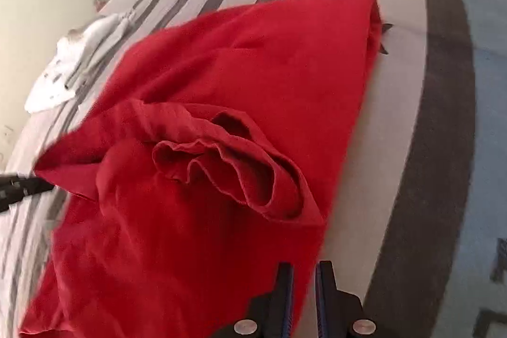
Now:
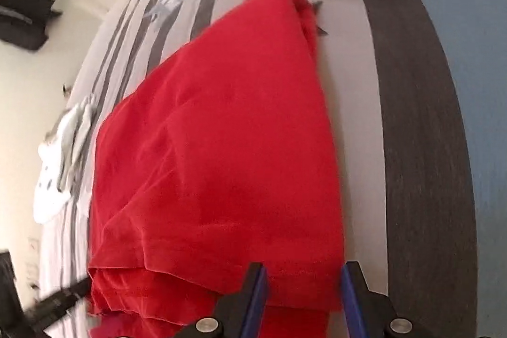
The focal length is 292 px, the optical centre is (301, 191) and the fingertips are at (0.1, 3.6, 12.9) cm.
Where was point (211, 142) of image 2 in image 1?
[250, 91]
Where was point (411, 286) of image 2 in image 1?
[394, 282]
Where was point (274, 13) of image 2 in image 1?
[349, 14]
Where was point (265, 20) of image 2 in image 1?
[338, 16]
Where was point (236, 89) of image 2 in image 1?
[290, 59]
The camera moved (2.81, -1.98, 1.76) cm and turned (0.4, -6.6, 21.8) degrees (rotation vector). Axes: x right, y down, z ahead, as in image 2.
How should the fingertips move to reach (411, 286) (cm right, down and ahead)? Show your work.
Same point in image 1: (394, 282)
Lens distortion: too large to triangulate
Depth by eye ≈ 11.4 cm
Right of the camera ≈ 4.7 cm
Down from the camera ≈ 4.1 cm
From the fingertips = (right, down, depth) - fingertips = (4.7, 4.1, 11.4) - (0.1, 3.6, 12.9) = (4.6, 0.5, -1.5) cm
Between the fingers? maybe
